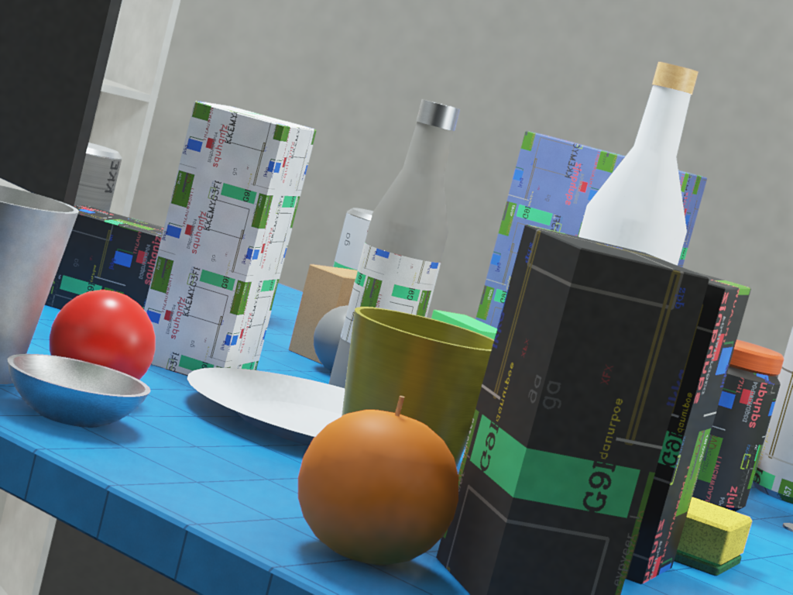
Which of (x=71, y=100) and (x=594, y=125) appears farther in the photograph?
(x=594, y=125)

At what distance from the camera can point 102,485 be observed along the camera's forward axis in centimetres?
91.7

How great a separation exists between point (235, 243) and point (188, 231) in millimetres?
37

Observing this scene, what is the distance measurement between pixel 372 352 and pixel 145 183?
10.704 ft

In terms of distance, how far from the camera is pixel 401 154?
451.1cm

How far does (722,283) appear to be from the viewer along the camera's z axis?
3.300ft

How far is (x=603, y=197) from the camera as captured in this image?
1289mm

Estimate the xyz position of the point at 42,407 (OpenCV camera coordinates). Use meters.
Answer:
(-0.203, 0.063, 1.010)

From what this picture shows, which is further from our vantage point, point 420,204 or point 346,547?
point 420,204

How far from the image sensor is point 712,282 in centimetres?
99.0

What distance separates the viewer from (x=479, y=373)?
3.261ft

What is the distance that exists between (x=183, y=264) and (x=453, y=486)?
42.7 centimetres

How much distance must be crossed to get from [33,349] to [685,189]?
1.994 ft

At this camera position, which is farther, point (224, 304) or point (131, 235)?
point (131, 235)

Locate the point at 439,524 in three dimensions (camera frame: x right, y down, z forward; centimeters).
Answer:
(2.1, 11.3, 87.7)

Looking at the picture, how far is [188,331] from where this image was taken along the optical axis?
1252mm

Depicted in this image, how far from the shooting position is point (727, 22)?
16.157 ft
